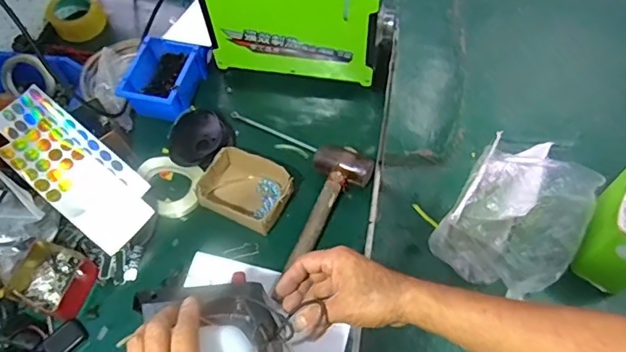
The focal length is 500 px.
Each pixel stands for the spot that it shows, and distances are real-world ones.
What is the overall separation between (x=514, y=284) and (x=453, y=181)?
17.60 inches

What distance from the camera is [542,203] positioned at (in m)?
1.30

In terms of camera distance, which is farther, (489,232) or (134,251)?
(489,232)

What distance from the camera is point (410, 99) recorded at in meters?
1.84

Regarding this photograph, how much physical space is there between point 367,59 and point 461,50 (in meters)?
1.25

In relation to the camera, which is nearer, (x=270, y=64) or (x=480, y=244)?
(x=270, y=64)

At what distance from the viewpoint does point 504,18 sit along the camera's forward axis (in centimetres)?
210.2

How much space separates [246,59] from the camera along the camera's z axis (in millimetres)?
931

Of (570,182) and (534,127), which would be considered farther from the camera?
(534,127)

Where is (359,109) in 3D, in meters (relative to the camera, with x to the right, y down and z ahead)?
(0.087, -0.127, 0.944)

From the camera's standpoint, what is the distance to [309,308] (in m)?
0.53

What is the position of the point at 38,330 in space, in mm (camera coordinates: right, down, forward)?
(-418, 236, 760)

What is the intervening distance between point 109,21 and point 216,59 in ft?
1.13

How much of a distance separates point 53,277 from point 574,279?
139.9 cm

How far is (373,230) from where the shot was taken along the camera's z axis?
151.0 centimetres

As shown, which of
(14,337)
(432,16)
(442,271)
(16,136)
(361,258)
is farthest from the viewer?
(432,16)

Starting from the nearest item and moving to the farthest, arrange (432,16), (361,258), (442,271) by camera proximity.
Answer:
(361,258) → (442,271) → (432,16)

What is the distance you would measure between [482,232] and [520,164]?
0.21 metres

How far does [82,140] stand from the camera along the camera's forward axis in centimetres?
83.9

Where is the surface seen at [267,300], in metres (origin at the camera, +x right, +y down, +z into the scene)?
(-0.049, 0.135, 0.537)

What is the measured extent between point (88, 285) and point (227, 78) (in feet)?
1.52

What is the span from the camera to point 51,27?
1063 mm

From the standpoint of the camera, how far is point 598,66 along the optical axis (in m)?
1.93
